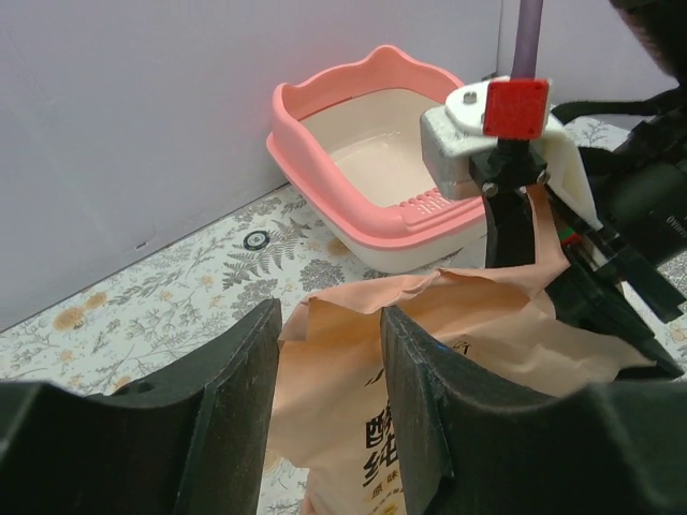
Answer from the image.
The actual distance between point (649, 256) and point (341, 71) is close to 57.4 centimeters.
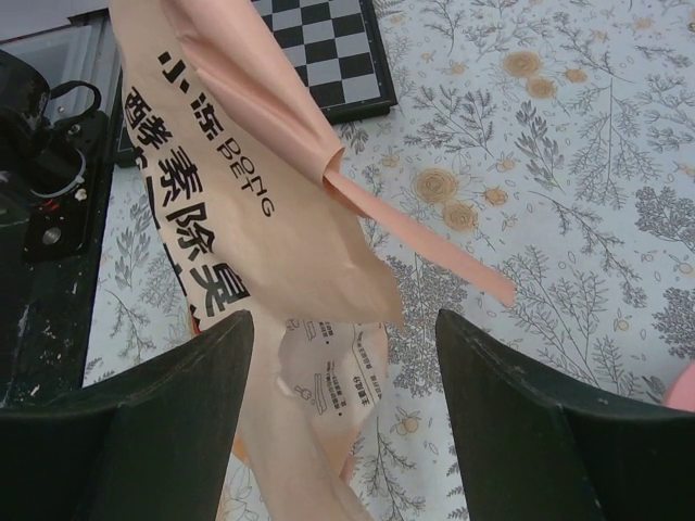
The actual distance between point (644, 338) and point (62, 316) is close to 49.8 centimeters.
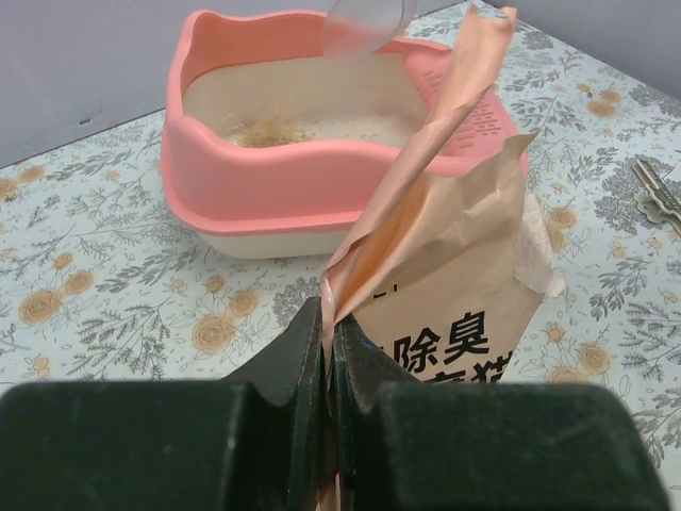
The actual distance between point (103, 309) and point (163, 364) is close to 9.3 centimeters.
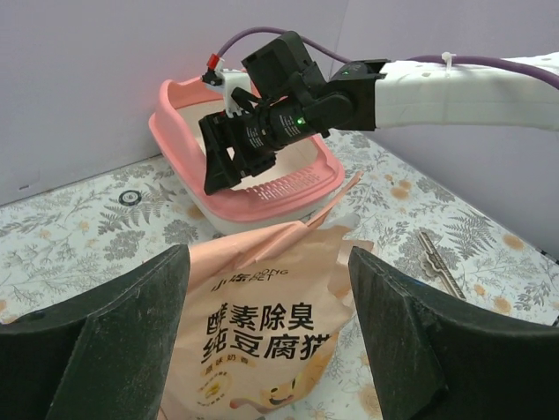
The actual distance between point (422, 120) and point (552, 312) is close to 47.2 centimeters.
